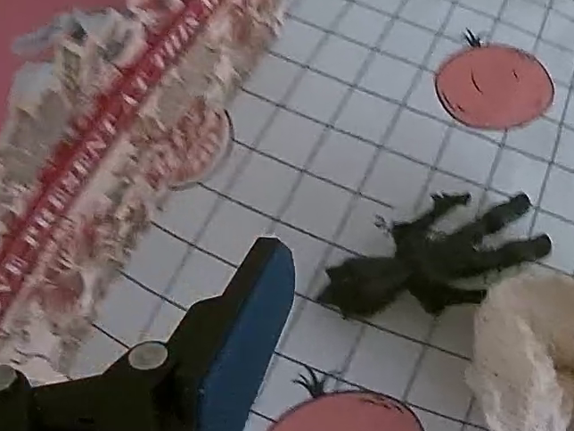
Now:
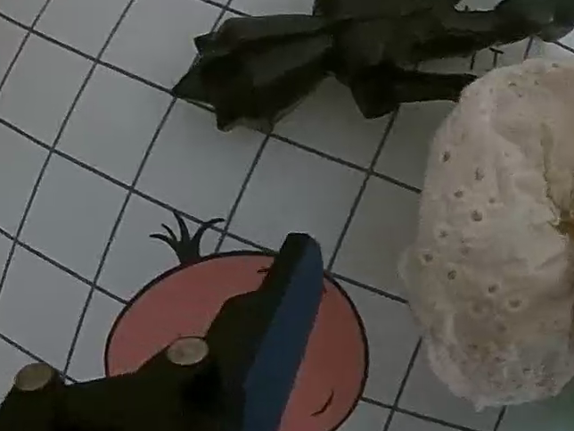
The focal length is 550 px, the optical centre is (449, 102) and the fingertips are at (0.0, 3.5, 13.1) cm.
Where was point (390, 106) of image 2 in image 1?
[439, 307]
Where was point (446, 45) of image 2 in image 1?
[471, 270]
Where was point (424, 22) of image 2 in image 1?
[459, 258]
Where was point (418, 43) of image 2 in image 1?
[456, 270]
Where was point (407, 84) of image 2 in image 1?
[449, 294]
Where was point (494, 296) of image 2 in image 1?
[520, 386]
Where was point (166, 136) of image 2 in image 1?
[300, 322]
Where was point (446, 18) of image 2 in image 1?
[471, 255]
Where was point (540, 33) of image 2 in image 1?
[526, 260]
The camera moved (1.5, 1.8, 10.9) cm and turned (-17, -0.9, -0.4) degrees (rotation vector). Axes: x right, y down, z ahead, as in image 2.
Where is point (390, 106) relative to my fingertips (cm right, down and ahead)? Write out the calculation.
In image 1: (439, 307)
Lens distortion: small
Without the rotation = (439, 307) rotated by (17, 0.9, 0.4) degrees = (447, 135)
Shift in x = 447 - 390 = 57 px
Pixels from centre = 447 - 449 = -2 px
Depth = (focal length * move right - pixels from centre * move ahead) / shift = (550 * 1.5 - (-2) * 10.9) / 57 = (825 - (-21.8)) / 57 = 846.8 / 57 = 14.9 cm
Right of the camera = (x - centre x) * depth / focal length = (390 - 449) * 14.9 / 550 = -1.6 cm
Down from the camera = (y - centre y) * depth / focal length = (106 - 102) * 14.9 / 550 = 0.1 cm
Offset = (right, down, depth) - fingertips = (-1.6, 0.1, 14.9) - (0.0, 3.5, 13.1) = (-1.6, -3.4, 1.8) cm
Between the fingers? no
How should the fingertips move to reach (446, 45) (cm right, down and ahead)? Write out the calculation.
In image 1: (471, 270)
Lens distortion: too large to triangulate
Depth by eye ~ 14.5 cm
Right of the camera = (x - centre x) * depth / focal length = (446 - 449) * 14.5 / 550 = -0.1 cm
Down from the camera = (y - centre y) * depth / focal length = (45 - 102) * 14.5 / 550 = -1.5 cm
Offset = (right, down, depth) - fingertips = (-0.1, -1.5, 14.5) - (0.0, 3.5, 13.1) = (-0.1, -5.0, 1.4) cm
Between the fingers? no
